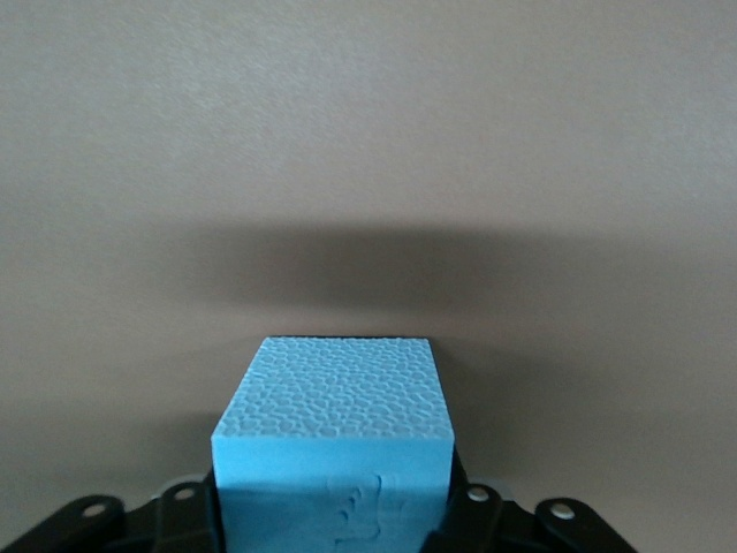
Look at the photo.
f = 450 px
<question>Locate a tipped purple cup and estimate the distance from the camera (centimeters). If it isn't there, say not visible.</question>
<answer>not visible</answer>
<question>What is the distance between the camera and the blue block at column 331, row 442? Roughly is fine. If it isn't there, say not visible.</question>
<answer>approx. 11 centimetres</answer>
